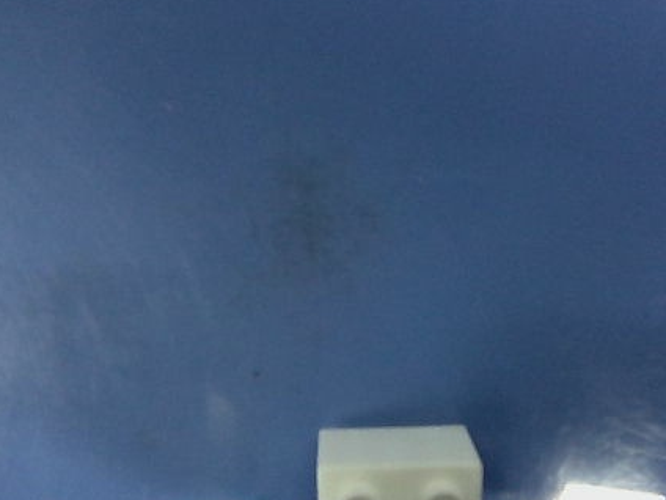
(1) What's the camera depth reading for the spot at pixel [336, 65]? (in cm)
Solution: 16.1
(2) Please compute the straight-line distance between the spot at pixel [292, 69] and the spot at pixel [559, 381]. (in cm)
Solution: 9.2
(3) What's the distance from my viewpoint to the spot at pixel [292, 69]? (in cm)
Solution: 16.1
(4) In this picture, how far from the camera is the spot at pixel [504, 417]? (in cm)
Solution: 16.4
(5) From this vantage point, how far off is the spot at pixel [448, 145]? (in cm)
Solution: 16.1
